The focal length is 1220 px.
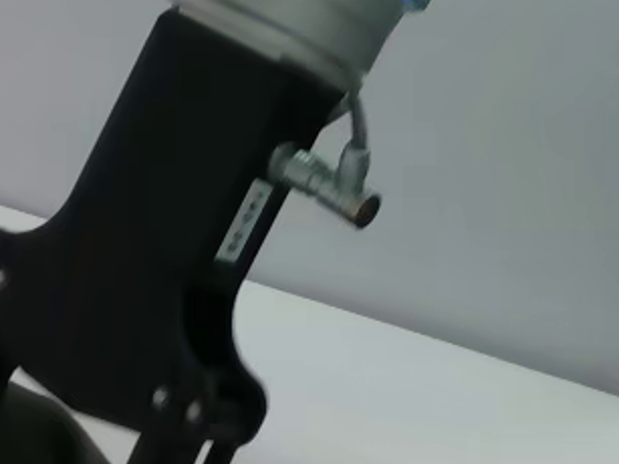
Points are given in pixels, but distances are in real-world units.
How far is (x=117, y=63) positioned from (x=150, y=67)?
0.553 m

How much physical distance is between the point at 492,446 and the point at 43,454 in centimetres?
33.1

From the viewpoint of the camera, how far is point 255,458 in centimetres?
57.8

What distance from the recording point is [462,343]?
2.736ft

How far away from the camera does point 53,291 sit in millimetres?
307

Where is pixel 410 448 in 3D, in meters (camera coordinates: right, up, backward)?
(0.052, -0.112, -0.638)

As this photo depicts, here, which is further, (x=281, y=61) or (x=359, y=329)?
(x=359, y=329)

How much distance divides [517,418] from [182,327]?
465 mm

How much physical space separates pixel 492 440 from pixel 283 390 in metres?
0.118

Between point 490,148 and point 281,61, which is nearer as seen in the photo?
point 281,61

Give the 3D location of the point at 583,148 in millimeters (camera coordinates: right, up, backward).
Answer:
(177, 54, -798)

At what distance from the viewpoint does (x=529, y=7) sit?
783 mm

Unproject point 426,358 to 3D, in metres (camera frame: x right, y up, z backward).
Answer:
(0.075, -0.081, -0.790)

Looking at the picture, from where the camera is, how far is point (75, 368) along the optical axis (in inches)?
11.98

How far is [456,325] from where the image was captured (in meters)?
0.834

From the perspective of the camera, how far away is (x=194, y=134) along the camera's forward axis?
0.296 meters

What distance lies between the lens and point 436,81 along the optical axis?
80.3 centimetres

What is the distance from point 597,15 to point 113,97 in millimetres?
327

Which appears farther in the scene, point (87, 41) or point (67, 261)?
point (87, 41)

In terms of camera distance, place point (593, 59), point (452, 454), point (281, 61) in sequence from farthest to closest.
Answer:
point (593, 59)
point (452, 454)
point (281, 61)

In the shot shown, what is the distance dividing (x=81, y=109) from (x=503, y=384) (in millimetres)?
341

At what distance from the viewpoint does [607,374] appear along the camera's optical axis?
827 mm

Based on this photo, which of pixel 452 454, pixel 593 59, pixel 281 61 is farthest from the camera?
pixel 593 59
